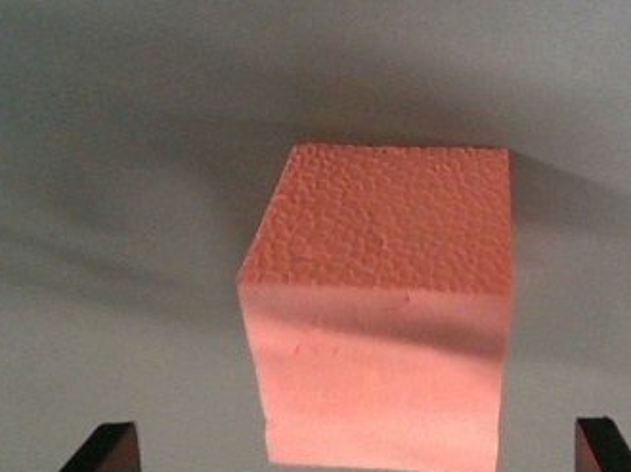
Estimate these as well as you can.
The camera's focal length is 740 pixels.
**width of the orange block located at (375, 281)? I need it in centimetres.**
5.9 cm

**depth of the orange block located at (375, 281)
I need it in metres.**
0.161 m

